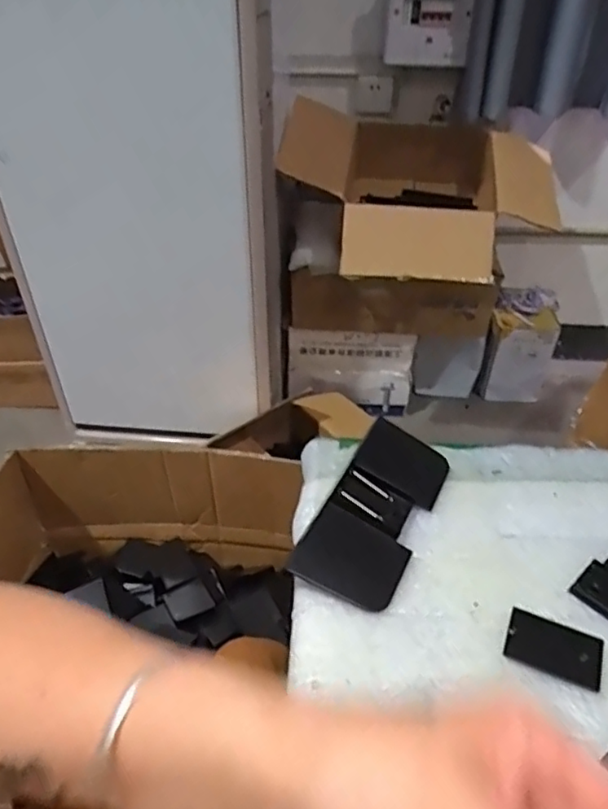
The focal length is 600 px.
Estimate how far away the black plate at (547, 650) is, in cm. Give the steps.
Endpoints: (506, 631), (601, 667)
Actual span ≈ 6.2 cm
Apparent span = √((601 − 506)² + (667 − 631)²) = 102 px
Depth = focal length × actual span ÷ apparent span = 600 × 6.2 ÷ 102 = 36.5 cm
